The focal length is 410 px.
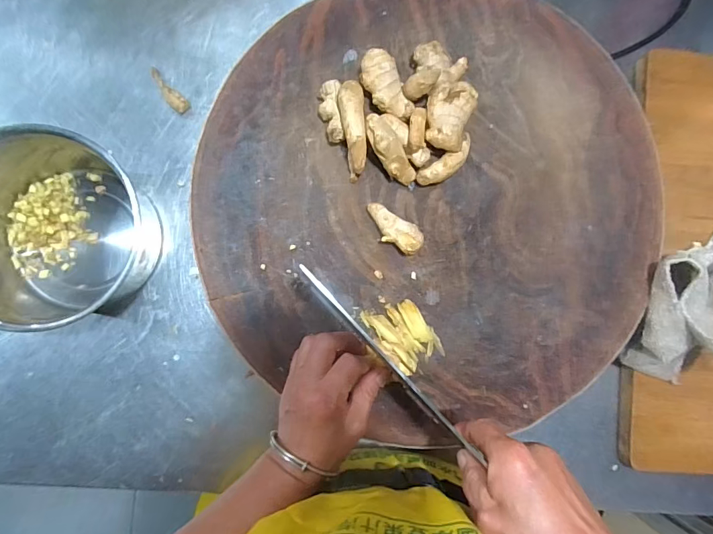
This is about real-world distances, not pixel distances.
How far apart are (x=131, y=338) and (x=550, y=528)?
1.385 feet

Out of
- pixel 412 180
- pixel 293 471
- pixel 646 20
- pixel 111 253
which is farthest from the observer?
pixel 646 20

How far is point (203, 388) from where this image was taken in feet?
1.494

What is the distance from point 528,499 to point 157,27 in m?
0.574

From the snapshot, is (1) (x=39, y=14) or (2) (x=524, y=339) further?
(1) (x=39, y=14)

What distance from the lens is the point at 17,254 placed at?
44.0 centimetres

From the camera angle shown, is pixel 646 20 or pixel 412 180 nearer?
pixel 412 180

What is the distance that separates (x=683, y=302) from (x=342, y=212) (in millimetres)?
345

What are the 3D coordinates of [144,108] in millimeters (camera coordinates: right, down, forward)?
(-240, -179, 469)

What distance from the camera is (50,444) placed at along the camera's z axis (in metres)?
0.435

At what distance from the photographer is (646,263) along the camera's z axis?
0.429 meters

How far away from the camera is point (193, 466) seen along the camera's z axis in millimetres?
452

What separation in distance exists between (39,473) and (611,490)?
641 millimetres

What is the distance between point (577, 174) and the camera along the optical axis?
0.426m

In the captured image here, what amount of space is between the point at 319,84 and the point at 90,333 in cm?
35.7

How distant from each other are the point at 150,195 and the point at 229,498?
0.321 m

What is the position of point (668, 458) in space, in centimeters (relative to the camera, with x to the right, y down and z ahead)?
(36.4, 22.4, 48.4)

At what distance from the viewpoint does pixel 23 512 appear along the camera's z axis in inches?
43.96

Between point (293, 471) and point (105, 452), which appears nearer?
point (293, 471)

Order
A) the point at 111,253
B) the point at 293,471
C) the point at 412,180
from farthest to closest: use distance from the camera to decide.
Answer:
the point at 111,253 > the point at 412,180 > the point at 293,471

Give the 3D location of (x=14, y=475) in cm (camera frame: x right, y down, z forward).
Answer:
(-35.3, 21.5, 42.8)

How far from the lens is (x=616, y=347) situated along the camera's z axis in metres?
0.416

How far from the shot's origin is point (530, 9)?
427mm
